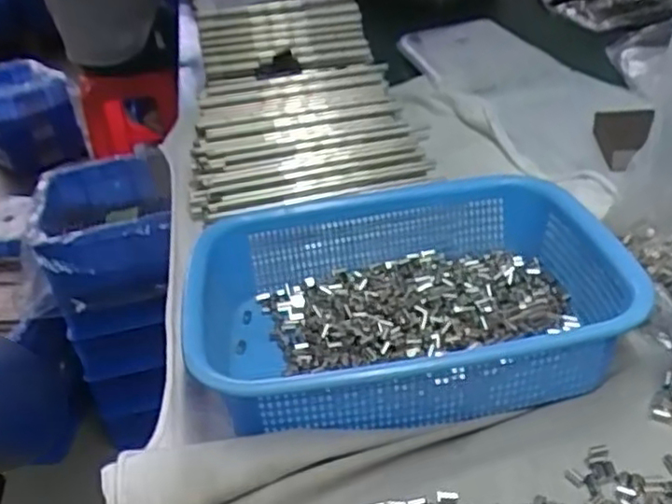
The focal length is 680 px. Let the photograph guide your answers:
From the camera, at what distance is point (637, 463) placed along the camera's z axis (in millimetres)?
387

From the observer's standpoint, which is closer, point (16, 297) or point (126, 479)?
point (126, 479)

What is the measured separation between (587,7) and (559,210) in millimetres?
644

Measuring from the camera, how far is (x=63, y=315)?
108.3 centimetres

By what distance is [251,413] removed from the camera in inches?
15.35

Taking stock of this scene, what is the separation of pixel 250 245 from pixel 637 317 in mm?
281

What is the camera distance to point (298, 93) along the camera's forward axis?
2.334 feet

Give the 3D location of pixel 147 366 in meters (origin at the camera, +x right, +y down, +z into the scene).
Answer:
(-0.324, 0.197, 1.179)

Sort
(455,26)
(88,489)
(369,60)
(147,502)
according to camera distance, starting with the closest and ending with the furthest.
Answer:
(147,502), (369,60), (455,26), (88,489)

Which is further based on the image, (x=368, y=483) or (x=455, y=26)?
(x=455, y=26)

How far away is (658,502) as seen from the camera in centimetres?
36.2

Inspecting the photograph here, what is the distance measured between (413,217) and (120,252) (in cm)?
64.3

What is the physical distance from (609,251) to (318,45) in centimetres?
49.6

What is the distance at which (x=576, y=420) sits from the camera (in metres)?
0.420

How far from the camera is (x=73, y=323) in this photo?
1.103 metres

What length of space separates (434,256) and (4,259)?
3.395 feet

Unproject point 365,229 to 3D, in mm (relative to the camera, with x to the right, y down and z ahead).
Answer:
(23, -18, 534)

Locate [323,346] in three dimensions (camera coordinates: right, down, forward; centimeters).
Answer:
(-0.9, 6.7, 48.2)

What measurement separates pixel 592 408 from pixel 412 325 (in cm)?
13.1

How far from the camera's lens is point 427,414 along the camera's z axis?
413 mm

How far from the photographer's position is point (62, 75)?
1.662m

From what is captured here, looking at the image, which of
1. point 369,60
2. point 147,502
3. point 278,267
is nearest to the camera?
point 147,502

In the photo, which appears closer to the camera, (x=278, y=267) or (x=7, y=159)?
(x=278, y=267)
